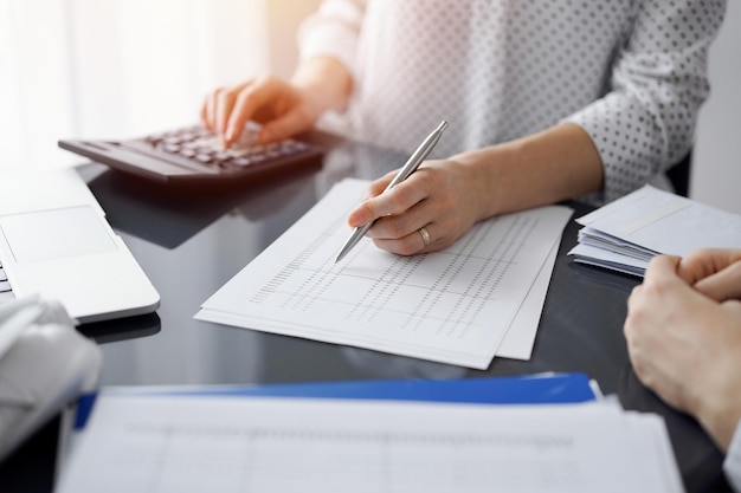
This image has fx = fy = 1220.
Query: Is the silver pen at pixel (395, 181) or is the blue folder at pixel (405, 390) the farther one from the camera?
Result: The silver pen is deeper.
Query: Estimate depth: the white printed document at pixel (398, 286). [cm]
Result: The depth is 80.0 cm.
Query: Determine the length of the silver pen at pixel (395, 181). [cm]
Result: About 12.8 cm.
